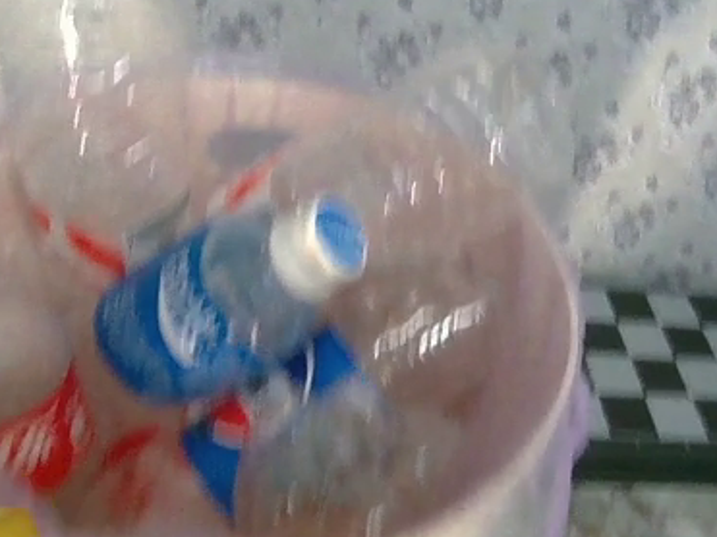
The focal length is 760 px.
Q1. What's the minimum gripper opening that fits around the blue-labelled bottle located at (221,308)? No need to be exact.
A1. ~0.06 m

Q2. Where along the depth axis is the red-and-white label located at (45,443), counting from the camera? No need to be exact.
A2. ~0.27 m

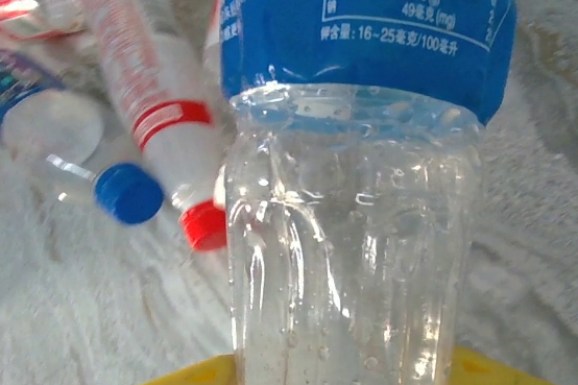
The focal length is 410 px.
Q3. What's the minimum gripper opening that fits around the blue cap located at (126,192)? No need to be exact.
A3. ~0.03 m

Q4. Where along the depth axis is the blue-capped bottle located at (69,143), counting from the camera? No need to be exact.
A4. ~0.23 m

